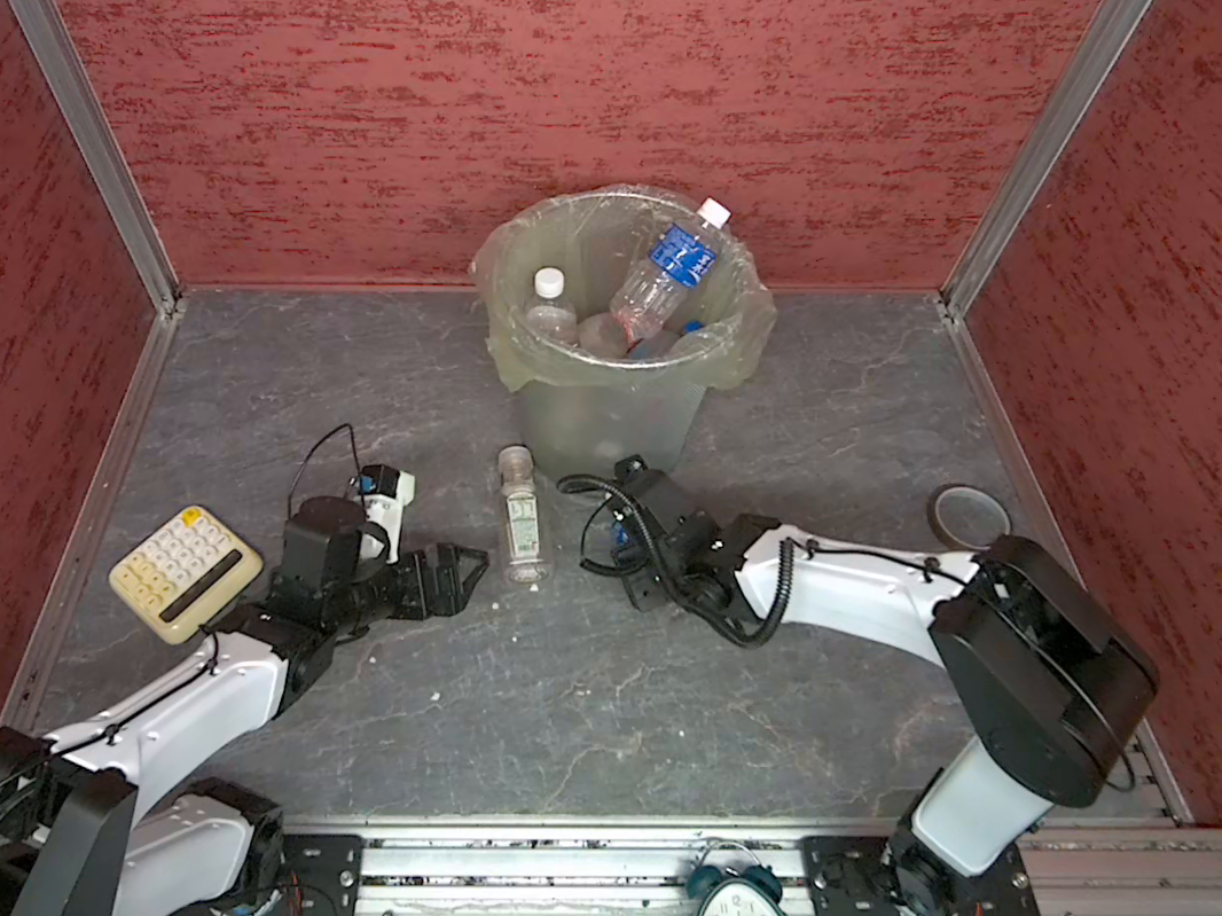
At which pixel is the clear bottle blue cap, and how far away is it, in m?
(649, 352), 0.944 m
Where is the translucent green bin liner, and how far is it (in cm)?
(582, 290), 103.0 cm
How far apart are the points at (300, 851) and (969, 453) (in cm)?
89.4
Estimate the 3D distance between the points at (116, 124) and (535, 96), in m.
0.540
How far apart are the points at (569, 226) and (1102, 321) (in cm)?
63.4
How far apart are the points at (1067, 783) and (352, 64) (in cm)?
93.8
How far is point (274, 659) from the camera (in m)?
0.612
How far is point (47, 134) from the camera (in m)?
0.984
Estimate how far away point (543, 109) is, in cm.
102.1
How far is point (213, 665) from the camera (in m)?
0.580
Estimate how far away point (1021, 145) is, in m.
1.069
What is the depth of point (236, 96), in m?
1.021
